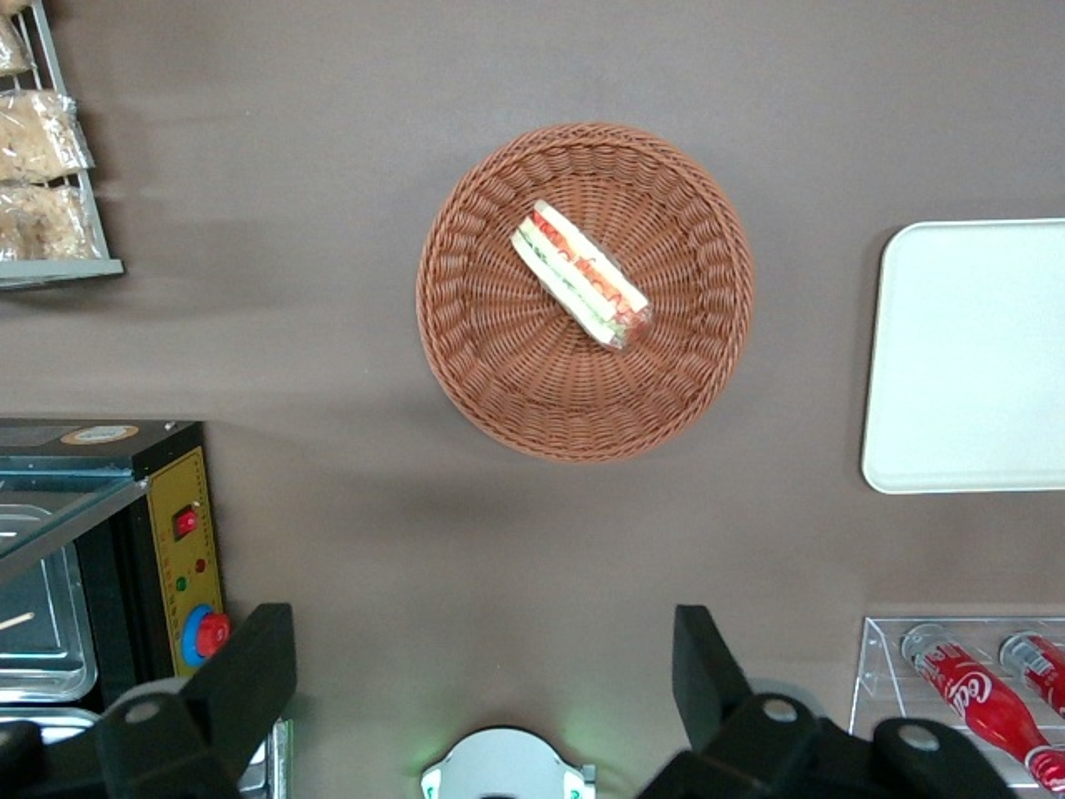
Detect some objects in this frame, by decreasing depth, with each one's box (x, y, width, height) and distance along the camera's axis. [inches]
1. clear plastic bin: [850, 616, 215, 181]; 27.9 in
2. white rectangular tray: [862, 220, 203, 273]; 24.7 in
3. round wicker basket: [418, 123, 336, 338]; 24.5 in
4. metal tray: [0, 506, 97, 198]; 23.9 in
5. red soda bottle: [902, 624, 163, 168]; 22.7 in
6. packaged bread: [0, 186, 103, 74]; 22.6 in
7. gray metal rack: [0, 0, 125, 291]; 21.9 in
8. black and yellow oven: [0, 419, 230, 293]; 21.7 in
9. packaged bread: [0, 90, 92, 93]; 21.7 in

